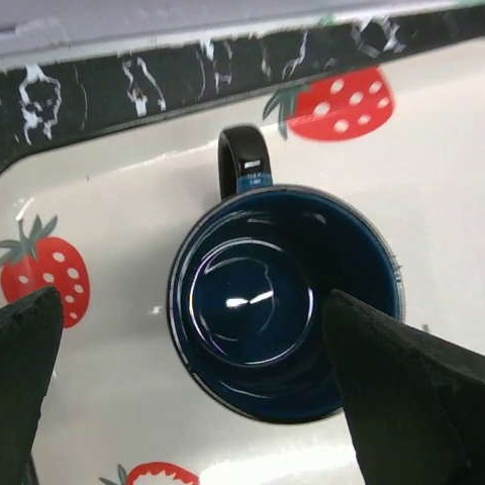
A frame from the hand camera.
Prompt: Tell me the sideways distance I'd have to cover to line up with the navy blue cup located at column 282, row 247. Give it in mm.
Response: Right 41 millimeters

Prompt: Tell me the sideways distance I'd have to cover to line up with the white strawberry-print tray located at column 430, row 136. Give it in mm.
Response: Right 142 millimeters

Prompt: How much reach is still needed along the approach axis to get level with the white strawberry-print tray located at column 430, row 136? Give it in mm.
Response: Around 136 millimeters

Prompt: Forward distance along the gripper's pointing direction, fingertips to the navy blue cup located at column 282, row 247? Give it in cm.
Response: Around 4.6 centimeters

